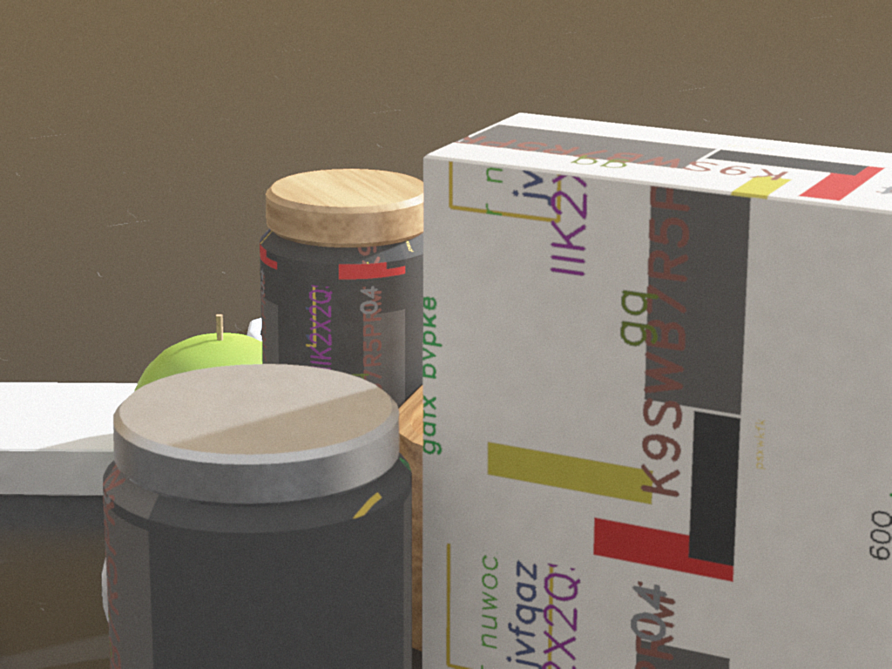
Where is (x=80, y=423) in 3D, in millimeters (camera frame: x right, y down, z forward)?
(-151, 37, 974)

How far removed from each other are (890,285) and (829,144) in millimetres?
996

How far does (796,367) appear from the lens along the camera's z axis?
0.599m

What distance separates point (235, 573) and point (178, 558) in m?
0.016

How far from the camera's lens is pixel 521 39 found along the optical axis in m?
1.917

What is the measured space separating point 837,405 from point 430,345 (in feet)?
0.380

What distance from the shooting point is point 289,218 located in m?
0.843

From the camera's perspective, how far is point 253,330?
1.144 metres

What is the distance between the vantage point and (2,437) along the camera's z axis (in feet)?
3.142

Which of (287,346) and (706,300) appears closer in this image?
(706,300)

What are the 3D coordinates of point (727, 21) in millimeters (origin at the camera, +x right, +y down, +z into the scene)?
(240, -267, 2002)

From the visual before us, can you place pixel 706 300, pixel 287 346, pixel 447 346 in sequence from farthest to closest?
pixel 287 346
pixel 447 346
pixel 706 300

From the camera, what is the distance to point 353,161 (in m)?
1.507

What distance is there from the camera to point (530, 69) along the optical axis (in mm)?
1799

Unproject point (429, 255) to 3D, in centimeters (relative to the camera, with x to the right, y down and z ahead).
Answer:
(-0.4, -2.1, 63.9)

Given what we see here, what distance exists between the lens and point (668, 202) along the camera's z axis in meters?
0.603

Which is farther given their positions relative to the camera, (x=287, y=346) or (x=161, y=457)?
(x=287, y=346)

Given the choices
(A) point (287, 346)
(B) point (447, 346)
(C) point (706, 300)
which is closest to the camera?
(C) point (706, 300)

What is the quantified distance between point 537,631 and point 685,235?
12.6cm

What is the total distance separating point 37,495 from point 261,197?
492mm

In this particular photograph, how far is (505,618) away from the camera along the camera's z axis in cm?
66.0

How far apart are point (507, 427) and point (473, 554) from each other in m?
0.041

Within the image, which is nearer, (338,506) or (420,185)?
(338,506)
